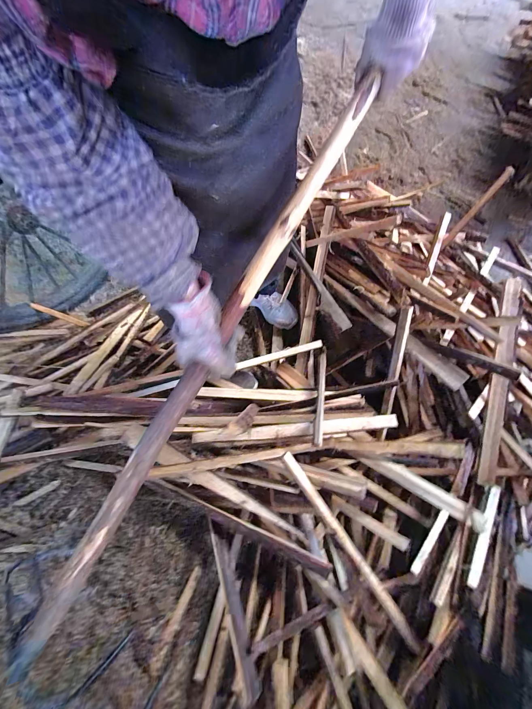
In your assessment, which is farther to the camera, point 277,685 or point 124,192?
point 277,685

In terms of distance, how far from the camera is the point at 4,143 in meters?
0.195

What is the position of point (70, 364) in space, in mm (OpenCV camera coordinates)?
(-574, 29, 842)

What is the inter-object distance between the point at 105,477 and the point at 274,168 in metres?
0.834

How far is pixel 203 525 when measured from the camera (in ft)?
2.462

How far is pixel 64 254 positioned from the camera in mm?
1032

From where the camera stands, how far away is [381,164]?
1304 mm

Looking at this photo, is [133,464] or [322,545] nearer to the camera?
[133,464]

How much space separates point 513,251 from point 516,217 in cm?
23.2

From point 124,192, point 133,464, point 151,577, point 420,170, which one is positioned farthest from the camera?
point 420,170

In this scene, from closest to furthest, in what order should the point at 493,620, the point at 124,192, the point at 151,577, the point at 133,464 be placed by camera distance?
the point at 124,192 < the point at 133,464 < the point at 493,620 < the point at 151,577

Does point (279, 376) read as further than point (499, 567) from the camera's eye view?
Yes

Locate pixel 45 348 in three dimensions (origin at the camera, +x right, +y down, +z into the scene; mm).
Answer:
(-663, -18, 860)

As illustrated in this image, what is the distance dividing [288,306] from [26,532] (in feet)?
3.027

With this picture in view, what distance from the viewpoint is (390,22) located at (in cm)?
37.3

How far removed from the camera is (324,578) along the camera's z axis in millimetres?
613

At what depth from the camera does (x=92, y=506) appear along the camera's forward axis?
2.440ft

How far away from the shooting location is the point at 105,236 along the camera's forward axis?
0.901 feet

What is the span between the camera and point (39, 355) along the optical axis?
2.770 ft

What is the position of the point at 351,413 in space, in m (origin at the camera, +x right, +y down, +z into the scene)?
(0.212, 0.148, 0.713)

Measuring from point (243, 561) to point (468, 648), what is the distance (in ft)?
1.794

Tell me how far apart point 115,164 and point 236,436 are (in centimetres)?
58.9

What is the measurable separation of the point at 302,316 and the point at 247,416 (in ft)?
1.207
